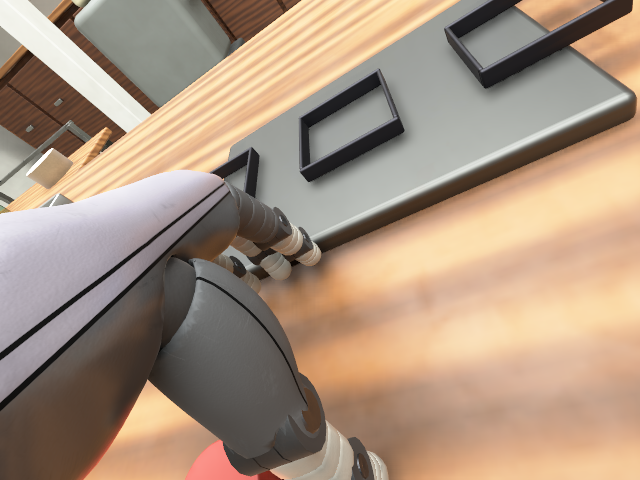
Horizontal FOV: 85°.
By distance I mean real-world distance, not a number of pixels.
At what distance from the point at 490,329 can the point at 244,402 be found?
10.5 cm

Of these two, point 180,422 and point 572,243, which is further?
point 180,422

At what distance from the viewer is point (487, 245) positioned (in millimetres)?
160

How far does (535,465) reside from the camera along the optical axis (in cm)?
11.0

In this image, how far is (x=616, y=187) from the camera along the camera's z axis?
5.67 inches

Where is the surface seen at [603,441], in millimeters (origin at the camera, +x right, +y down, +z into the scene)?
(85, 60, 105)

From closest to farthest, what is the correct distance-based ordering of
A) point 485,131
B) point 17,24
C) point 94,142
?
point 485,131, point 94,142, point 17,24

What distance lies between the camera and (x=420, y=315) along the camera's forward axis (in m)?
0.159

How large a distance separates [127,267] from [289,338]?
5.57 inches

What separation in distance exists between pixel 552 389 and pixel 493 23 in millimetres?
227

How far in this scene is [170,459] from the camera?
190mm

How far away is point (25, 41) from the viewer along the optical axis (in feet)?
8.369

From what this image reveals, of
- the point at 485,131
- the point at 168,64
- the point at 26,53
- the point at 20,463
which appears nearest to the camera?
the point at 20,463

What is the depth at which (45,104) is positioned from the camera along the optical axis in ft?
13.361

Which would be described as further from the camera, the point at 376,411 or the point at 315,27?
the point at 315,27

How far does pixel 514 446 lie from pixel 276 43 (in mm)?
555

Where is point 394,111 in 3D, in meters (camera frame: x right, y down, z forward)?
(0.046, -0.079, 0.215)

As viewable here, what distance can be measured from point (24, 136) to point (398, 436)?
5.776m

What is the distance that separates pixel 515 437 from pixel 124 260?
130 millimetres

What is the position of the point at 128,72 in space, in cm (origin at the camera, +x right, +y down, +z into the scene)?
(-168.0, -147.0, 308.1)

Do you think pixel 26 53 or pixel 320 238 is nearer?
pixel 320 238

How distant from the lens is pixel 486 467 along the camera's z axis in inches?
4.59

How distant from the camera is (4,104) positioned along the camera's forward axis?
4.049 metres
